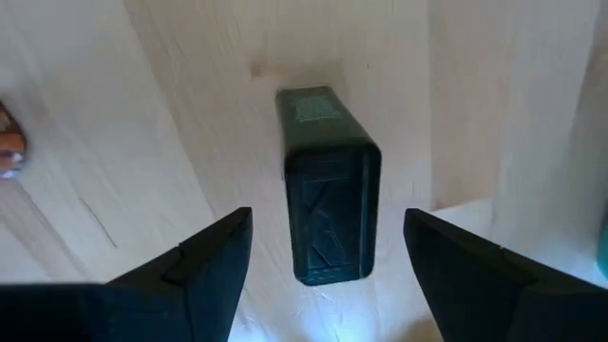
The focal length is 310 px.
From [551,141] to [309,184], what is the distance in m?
0.191

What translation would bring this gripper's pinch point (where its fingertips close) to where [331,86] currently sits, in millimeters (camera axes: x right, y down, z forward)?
(5, -63, 58)

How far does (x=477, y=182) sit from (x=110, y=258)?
251 millimetres

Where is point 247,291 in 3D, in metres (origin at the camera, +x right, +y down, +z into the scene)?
(-0.041, 0.091, 0.230)

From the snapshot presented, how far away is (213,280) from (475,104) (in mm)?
177

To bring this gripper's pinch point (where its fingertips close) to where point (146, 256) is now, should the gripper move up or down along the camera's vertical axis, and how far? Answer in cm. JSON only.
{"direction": "down", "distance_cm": 4.0}

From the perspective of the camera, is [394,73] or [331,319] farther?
[331,319]

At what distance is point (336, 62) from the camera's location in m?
0.162

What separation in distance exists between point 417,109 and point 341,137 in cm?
9.9

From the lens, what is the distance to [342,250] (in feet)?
0.364

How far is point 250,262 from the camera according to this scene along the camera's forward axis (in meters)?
0.218

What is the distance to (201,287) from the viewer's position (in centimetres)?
6.6

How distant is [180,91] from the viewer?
0.524 feet

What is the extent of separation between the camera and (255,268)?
8.69 inches

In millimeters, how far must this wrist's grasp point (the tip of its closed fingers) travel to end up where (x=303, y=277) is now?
26

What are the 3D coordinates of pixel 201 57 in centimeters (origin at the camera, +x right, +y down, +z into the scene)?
(-5.0, -5.6, 15.3)

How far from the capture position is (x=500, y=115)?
186 millimetres

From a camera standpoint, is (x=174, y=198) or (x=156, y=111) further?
(x=174, y=198)

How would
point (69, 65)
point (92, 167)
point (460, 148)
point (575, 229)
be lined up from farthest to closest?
point (575, 229)
point (460, 148)
point (92, 167)
point (69, 65)

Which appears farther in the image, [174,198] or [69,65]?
[174,198]

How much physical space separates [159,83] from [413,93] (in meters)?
0.137

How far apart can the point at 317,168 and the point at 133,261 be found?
0.174 m

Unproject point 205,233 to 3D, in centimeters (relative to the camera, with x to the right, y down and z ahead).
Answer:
(-2.6, 1.7, 8.3)

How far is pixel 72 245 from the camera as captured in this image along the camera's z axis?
0.196 m

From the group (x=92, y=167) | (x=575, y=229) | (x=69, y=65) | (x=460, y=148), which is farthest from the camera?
(x=575, y=229)

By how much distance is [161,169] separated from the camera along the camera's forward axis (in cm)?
17.8

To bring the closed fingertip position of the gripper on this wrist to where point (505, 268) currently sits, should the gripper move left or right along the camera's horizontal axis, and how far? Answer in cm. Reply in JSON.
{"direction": "right", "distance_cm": 3.2}
